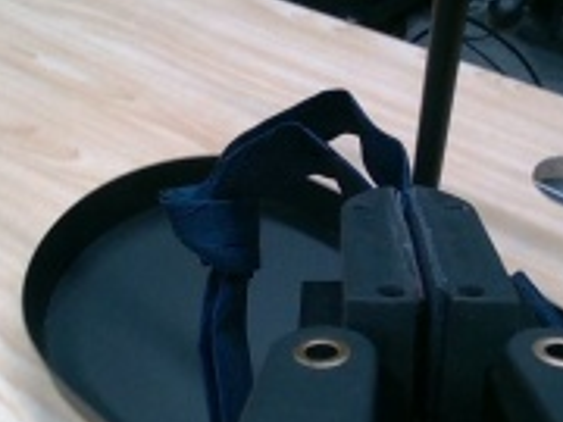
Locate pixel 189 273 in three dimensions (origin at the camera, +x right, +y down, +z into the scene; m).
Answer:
(-0.045, 0.031, 0.344)

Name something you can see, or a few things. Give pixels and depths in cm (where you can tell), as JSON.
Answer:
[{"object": "dark blue fabric strap", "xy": [233, 214]}, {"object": "thin post", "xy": [442, 67], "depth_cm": 23.3}]

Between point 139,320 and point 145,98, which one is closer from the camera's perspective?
point 139,320

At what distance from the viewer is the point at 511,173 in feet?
1.298

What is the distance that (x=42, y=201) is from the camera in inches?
15.49

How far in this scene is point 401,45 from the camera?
0.512 m

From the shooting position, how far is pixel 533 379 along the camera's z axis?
0.213ft

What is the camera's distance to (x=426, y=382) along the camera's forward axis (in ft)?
0.266

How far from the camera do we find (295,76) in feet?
1.581

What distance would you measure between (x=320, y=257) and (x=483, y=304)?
0.886 feet

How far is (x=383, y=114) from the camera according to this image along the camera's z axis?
44.6cm

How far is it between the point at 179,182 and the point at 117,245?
0.047 m

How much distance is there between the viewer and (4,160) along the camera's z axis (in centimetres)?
42.2

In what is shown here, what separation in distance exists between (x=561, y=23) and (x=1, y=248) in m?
1.761

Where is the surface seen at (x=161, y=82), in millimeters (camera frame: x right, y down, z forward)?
(-82, -88, 481)

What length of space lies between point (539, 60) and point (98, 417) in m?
1.694

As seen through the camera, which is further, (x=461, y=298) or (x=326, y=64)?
(x=326, y=64)

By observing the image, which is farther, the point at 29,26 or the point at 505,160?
the point at 29,26
